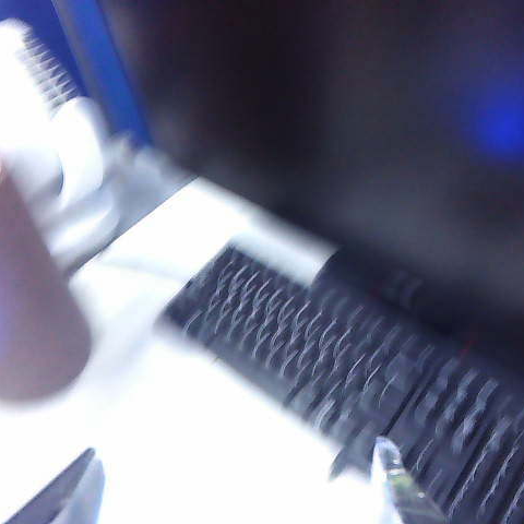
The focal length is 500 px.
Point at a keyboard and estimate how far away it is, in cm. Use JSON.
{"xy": [346, 360], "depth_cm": 52.0}
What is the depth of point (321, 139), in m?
0.390
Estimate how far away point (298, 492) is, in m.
0.467
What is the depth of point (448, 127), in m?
0.309
